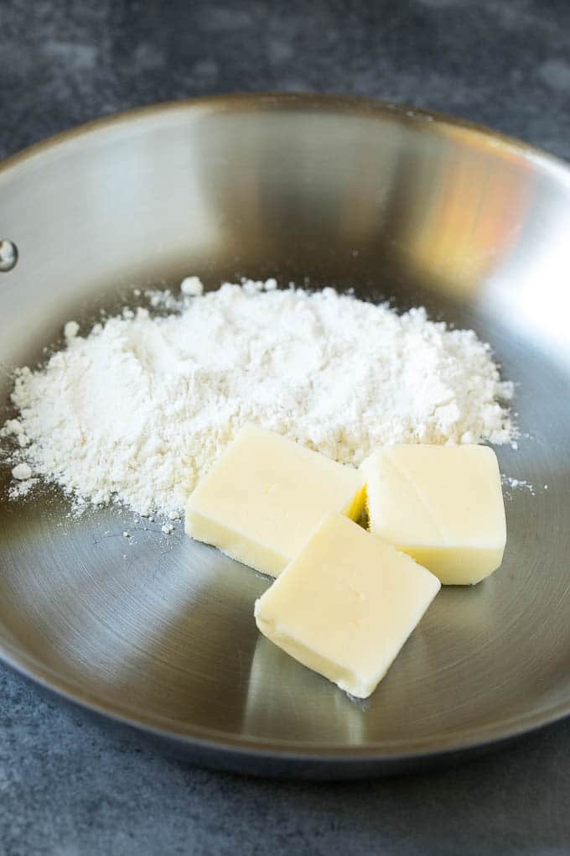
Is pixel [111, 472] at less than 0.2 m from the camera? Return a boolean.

false

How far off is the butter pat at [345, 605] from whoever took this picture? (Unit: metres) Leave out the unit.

0.340

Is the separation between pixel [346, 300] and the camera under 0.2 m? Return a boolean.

false

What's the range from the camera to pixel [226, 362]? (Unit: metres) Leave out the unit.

0.411

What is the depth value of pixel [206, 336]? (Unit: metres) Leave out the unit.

0.420

